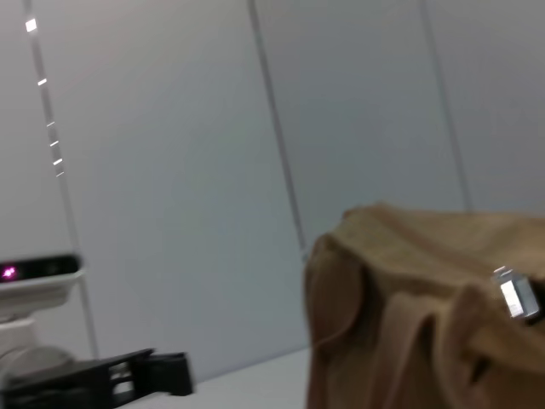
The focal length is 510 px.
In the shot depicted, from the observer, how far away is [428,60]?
28.35 inches

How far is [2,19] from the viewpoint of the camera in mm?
774

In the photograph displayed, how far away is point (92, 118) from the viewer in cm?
82.3

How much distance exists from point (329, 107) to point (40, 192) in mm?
467

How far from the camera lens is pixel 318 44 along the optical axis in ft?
2.729

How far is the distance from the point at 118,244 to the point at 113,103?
0.226 metres

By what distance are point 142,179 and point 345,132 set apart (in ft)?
1.109

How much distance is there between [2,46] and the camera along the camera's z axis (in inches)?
30.52

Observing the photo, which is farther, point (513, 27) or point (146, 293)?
point (146, 293)

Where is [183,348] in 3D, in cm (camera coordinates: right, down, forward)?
(-15.5, 23.4, 84.8)

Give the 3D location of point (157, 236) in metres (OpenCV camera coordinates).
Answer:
(-0.198, 0.050, 0.850)

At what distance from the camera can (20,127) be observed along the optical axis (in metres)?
0.785

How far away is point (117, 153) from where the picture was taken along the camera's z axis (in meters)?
0.835

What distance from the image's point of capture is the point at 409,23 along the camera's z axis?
0.730 metres

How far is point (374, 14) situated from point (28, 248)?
0.618 m

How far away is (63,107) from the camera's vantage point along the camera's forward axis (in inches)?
31.80

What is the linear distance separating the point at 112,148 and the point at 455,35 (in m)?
0.537

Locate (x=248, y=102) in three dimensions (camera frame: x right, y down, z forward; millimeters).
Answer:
(-53, -183, 915)

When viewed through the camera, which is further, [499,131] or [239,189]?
[239,189]

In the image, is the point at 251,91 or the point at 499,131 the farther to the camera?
the point at 251,91

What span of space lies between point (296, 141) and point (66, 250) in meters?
0.409
